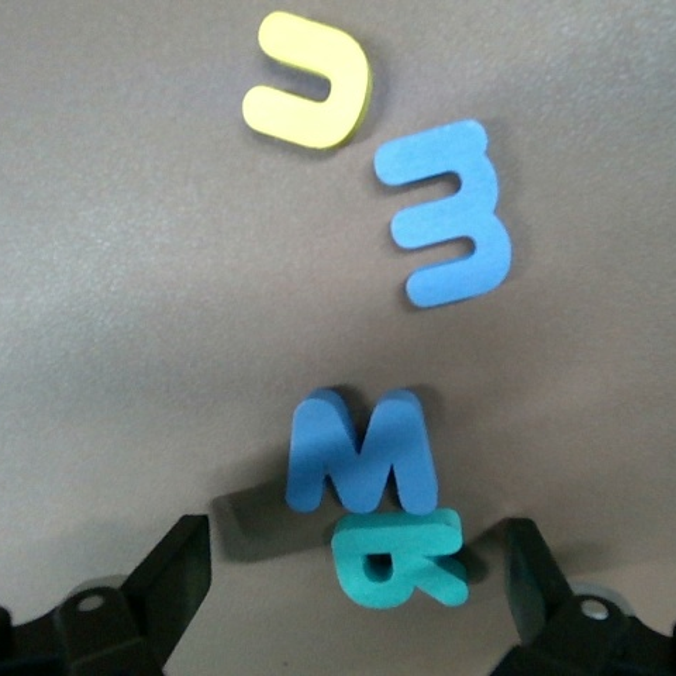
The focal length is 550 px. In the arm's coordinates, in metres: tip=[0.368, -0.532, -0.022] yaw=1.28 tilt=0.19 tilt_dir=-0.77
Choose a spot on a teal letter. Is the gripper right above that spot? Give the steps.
Teal letter: at (400, 558)
Spot straight below the gripper: (357, 550)
Offset right in the picture ≈ 0.015 m
Offset up in the picture ≈ 0.013 m
Picture right, in the arm's axes = (cos(yaw), sin(yaw)) = (cos(1.28), sin(1.28)) = (0.287, 0.958)
Picture up, in the arm's axes = (-sin(yaw), cos(yaw)) = (-0.958, 0.287)
Move = offset right × picture right + offset up × picture up = 0.015 × (0.287, 0.958) + 0.013 × (-0.958, 0.287) = (-0.008, 0.018) m
Target = tip + move = (0.368, -0.532) + (-0.008, 0.018) = (0.360, -0.514) m
Length of the move = √((-0.008)² + 0.018²) = 0.01970 m
Lined up (within 0.02 m)? 0.01970 < 0.02, so yes
